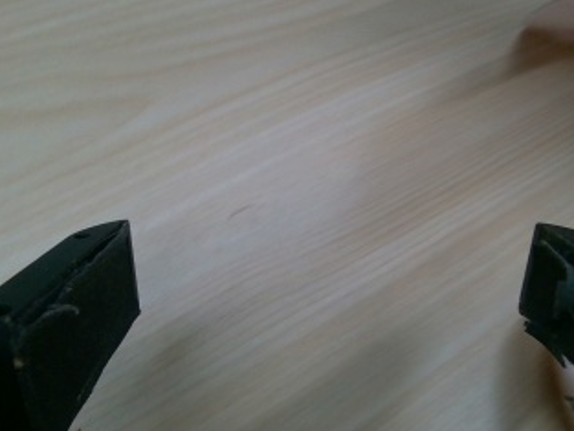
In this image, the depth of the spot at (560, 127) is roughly 17.0 centimetres.
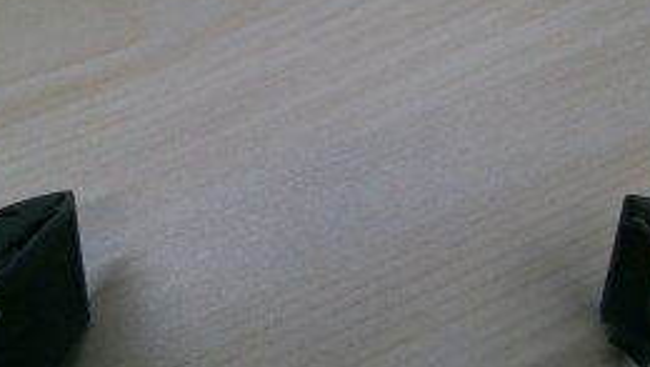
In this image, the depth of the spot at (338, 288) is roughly 10.1 centimetres.
